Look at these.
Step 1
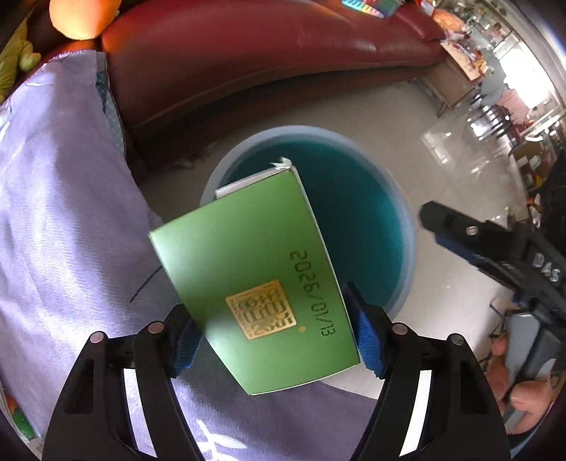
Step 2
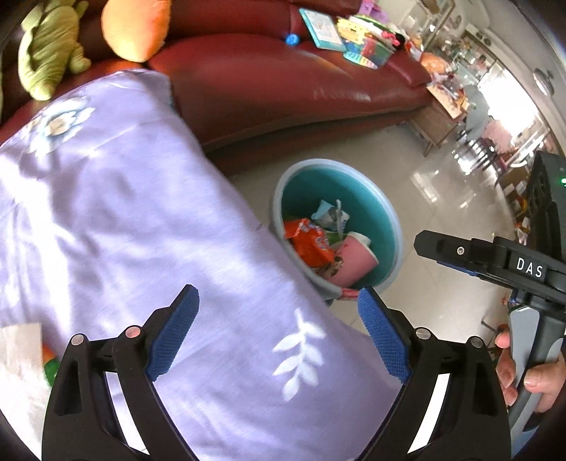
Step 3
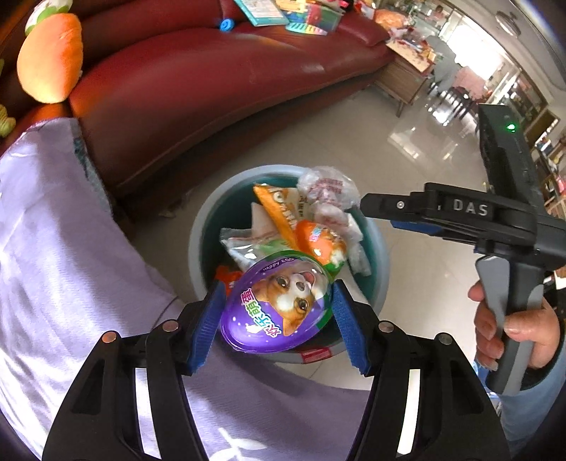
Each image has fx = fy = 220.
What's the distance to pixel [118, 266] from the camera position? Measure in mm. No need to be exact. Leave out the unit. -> 143
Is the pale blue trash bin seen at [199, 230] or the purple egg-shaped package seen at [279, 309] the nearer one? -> purple egg-shaped package
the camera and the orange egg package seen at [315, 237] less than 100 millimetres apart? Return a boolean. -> false
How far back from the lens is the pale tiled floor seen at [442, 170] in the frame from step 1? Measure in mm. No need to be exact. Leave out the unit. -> 967
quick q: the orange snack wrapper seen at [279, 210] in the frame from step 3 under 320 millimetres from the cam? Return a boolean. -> true
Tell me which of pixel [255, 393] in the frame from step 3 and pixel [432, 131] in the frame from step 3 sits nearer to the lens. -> pixel [255, 393] in the frame from step 3
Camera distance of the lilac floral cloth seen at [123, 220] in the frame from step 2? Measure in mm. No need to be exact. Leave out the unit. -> 159
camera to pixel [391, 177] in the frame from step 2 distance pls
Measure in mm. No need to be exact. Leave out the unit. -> 1153
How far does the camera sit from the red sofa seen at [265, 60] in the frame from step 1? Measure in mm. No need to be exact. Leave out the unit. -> 325
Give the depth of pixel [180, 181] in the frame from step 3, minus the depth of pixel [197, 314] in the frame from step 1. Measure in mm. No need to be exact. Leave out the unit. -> 407
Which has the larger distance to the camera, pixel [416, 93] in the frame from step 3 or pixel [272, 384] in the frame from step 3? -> pixel [416, 93] in the frame from step 3
